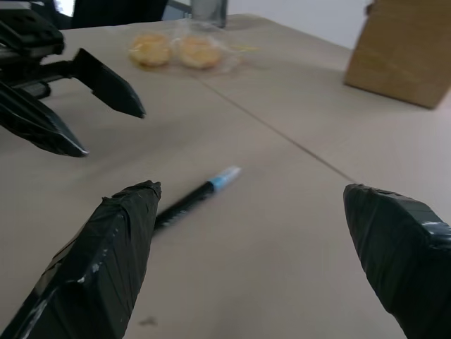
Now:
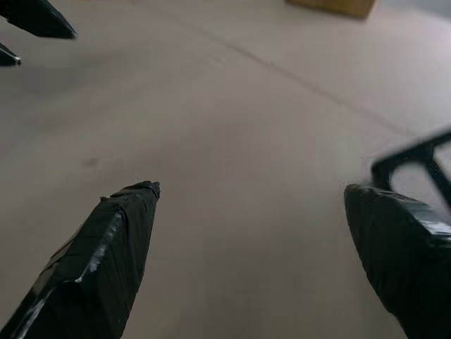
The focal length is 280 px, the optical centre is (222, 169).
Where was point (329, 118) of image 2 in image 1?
hidden
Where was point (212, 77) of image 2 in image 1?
[286, 176]
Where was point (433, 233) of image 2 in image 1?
on the gripper
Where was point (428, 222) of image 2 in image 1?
on the gripper
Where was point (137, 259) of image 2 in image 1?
on the gripper
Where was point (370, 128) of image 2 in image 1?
out of view
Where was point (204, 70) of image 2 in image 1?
[276, 166]
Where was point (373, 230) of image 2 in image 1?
on the gripper
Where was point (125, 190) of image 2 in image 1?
on the gripper
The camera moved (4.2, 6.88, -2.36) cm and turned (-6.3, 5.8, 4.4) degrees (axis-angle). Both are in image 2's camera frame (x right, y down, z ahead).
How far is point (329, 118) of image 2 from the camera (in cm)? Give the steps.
Same point in image 1: hidden, so can't triangulate
Depth by eye ≈ 24.5 cm
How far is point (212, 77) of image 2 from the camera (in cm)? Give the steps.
Same point in image 1: (286, 176)
Lens distortion: small
With the camera's turn undone = (286, 176) rotated by (6.3, -5.8, -4.4) degrees = (256, 142)
Disparity in y = 142 - 77 = 65 px
Pixels from centre = 142 - 169 = -27 px
Depth = (focal length × move down - pixels from centre × move ahead) / disparity = (280 × 6.88 - (-27) × (-2.36)) / 65 = (1926.4 - 63.72) / 65 = 1862.68 / 65 = 28.7 cm
